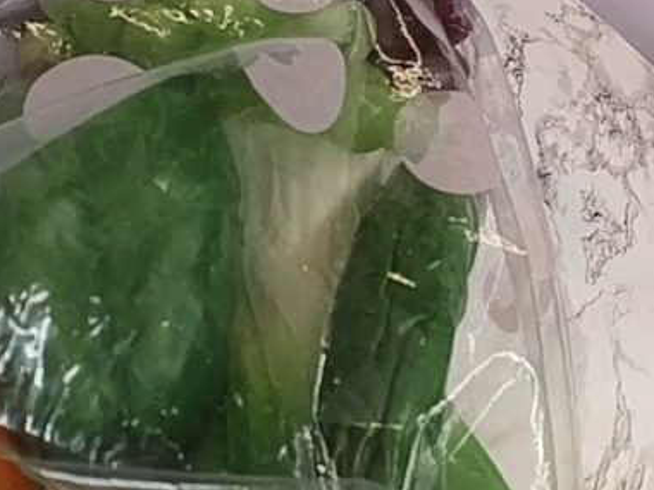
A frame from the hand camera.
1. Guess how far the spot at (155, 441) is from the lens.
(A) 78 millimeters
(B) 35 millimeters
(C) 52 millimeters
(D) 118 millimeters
A
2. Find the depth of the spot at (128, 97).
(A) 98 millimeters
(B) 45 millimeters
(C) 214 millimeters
A
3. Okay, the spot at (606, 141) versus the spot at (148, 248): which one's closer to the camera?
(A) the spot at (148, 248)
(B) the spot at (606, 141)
A
